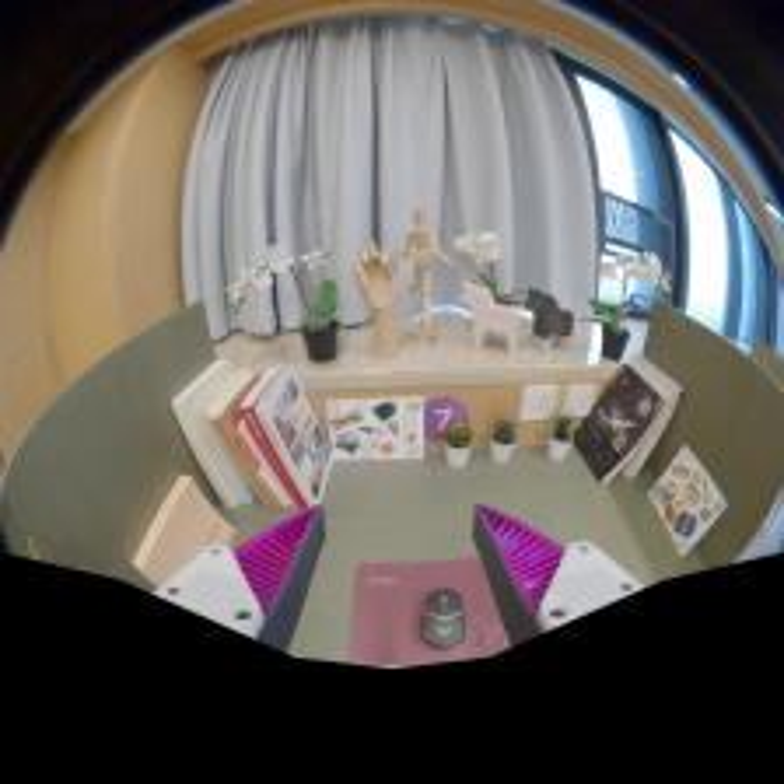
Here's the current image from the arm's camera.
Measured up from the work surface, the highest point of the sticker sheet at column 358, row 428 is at 14 cm.
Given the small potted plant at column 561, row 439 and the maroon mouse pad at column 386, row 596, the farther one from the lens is the small potted plant.
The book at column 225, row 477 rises 26 cm from the work surface.
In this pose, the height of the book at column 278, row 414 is 24 cm.
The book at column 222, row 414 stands 24 cm high.
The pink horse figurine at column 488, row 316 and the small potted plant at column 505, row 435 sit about 27 cm from each other.
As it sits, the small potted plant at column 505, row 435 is 9 cm tall.
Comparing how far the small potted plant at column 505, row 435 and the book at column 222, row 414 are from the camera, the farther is the small potted plant.
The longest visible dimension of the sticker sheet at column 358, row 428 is 20 cm.
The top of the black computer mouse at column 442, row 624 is 5 cm above the work surface.
